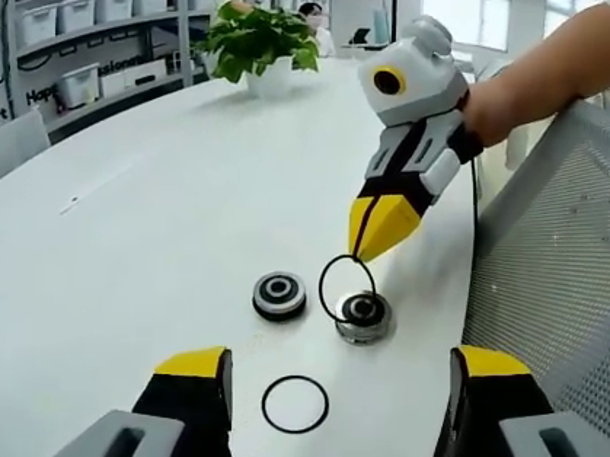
Operator: Depth to the surface at (x=424, y=44), please. I need it in centimeters. Reply in plain English.
Robot: Somewhere near 19.2 cm.
Operator: For this image, determine the depth of the surface at (x=396, y=272). I need it in centimeters. Reply in plain English.
Robot: Close to 27.1 cm.
Operator: hey which is further back, the surface at (x=272, y=69) or the surface at (x=358, y=379)
Reply in plain English.
Robot: The surface at (x=272, y=69), I'd say.
Operator: In this photo, does the surface at (x=219, y=239) lie less than 60 cm from the point the shot was taken from?
Robot: yes
Operator: How far off is the surface at (x=293, y=384) from whoever took this picture? I need it in centimeters. Reply in plain English.
Robot: I'd estimate 19.3 cm.
Operator: Give me the depth of the surface at (x=508, y=15). I need it in centimeters. Reply in plain English.
Robot: Estimated at 333.4 cm.
Operator: Taking depth into account, what's the distance between the surface at (x=508, y=15) and the surface at (x=219, y=239)? I need it in centimeters. Reply in plain English.
Robot: approx 570.1 cm
Operator: Can you estimate how far the surface at (x=396, y=272) is from the surface at (x=293, y=384)? I need it in centimeters. Reply in plain English.
Robot: That's roughly 13.9 cm.
